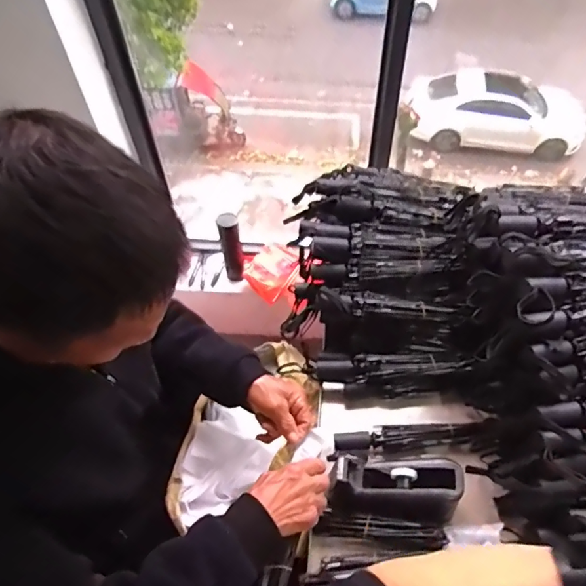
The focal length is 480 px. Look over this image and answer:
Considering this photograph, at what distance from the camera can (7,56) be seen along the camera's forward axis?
48.10 inches

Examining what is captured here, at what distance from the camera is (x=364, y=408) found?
86.7 centimetres

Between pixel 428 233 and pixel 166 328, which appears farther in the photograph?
pixel 428 233

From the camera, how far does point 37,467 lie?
63.0 cm

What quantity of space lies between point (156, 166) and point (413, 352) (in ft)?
3.15

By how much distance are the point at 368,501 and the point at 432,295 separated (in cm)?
37.9

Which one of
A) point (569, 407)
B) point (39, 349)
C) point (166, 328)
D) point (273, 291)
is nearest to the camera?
point (39, 349)

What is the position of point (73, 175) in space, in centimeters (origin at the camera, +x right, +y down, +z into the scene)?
(-14.6, -7.5, 35.4)

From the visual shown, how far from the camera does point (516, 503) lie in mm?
693

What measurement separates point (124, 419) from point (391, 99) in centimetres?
96.4

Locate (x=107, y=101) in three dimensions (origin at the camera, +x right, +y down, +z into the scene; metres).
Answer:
(-0.434, -0.440, 1.276)

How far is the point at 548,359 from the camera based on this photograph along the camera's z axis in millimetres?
628

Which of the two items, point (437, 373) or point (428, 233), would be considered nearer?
point (437, 373)

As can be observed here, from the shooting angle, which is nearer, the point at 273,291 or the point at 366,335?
the point at 366,335

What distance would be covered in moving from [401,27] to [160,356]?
85.0cm

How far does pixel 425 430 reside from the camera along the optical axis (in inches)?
30.53

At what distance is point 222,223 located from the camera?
1.43 m

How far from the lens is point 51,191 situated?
349mm

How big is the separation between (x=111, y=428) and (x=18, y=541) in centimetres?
18.0

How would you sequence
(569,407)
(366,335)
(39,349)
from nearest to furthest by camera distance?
(39,349), (569,407), (366,335)

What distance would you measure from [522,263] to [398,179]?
1.501 ft

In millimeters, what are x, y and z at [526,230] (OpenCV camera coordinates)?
(349, -89, 715)

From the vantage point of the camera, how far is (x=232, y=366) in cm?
70.8
